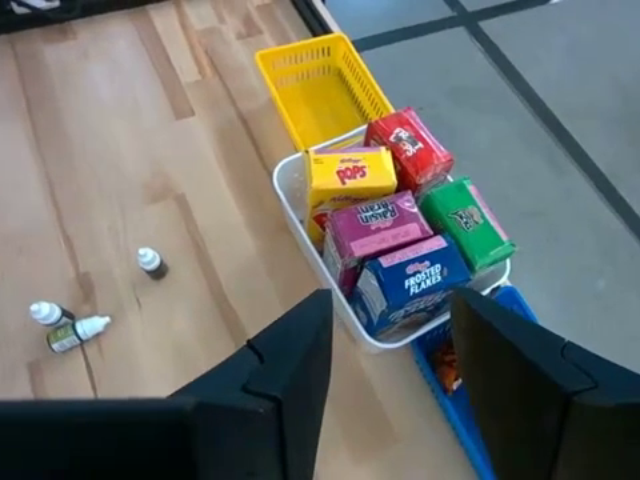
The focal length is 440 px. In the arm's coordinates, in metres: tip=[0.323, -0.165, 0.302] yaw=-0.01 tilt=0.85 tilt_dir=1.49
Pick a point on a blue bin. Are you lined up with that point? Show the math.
Blue bin: at (470, 387)
Going straight down, the gripper lands at: (345, 421)
Offset right in the picture ≈ 0.012 m
Offset up in the picture ≈ -0.020 m, after correcting for the viewing angle (in raw pixels, the point is above the landing spot)
Picture right, in the arm's axes = (cos(yaw), sin(yaw)) = (cos(-0.01), sin(-0.01)) = (1.000, -0.010)
Picture up, in the arm's axes = (-sin(yaw), cos(yaw)) = (0.010, 1.000)
Move = offset right × picture right + offset up × picture up = 0.012 × (1.000, -0.010) + (-0.020) × (0.010, 1.000) = (0.012, -0.020) m
New position = tip + move = (0.323, -0.165) + (0.012, -0.020) = (0.335, -0.185) m
Length of the move = √(0.012² + (-0.020)²) = 0.023 m
Lined up (within 0.02 m)? 0.023 ≥ 0.02, so no
